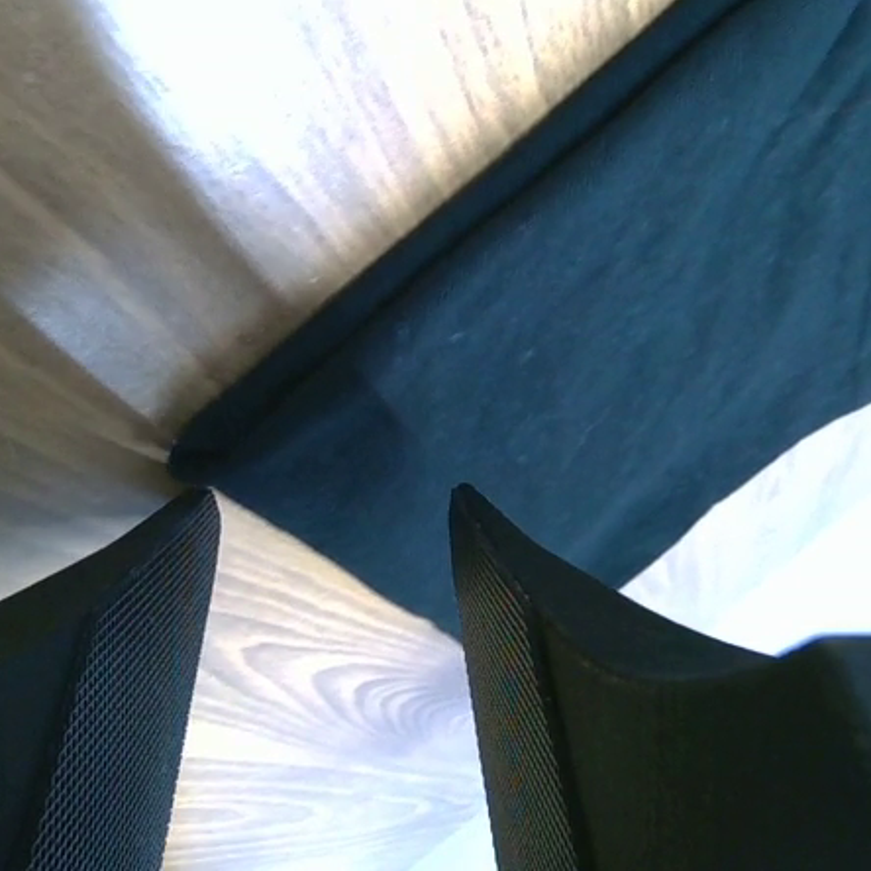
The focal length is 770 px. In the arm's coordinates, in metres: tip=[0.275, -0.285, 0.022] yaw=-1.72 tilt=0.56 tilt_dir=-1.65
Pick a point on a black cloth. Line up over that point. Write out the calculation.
Black cloth: pixel (713, 257)
Spot straight below the gripper: (313, 474)
Gap right in the picture ~ 0.110 m
Gap up in the picture ~ 0.008 m
Picture right, in the arm's axes = (cos(yaw), sin(yaw)) = (cos(-1.72), sin(-1.72)) = (-0.149, -0.989)
Picture up, in the arm's axes = (-sin(yaw), cos(yaw)) = (0.989, -0.149)
Move = gap right * picture right + gap up * picture up = 0.110 * (-0.149, -0.989) + 0.008 * (0.989, -0.149) = (-0.008, -0.110) m
Goal = tip + move = (0.275, -0.285) + (-0.008, -0.110) = (0.267, -0.395) m
Distance to move = sqrt((-0.008)**2 + (-0.110)**2) = 0.110 m
Lined up before the move (within 0.02 m)? 0.110 >= 0.02, so no
